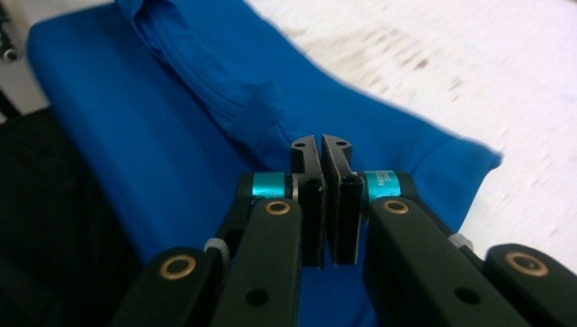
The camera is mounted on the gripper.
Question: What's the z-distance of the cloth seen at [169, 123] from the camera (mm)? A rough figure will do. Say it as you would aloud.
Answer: One hundred eighty-four millimetres.

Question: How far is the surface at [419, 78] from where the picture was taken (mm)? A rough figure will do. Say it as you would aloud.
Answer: Two hundred thirty-nine millimetres.

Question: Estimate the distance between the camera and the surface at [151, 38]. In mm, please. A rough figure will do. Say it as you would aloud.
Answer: Two hundred eight millimetres.

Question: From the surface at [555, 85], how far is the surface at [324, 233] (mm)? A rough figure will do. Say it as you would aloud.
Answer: Two hundred seventy-six millimetres.

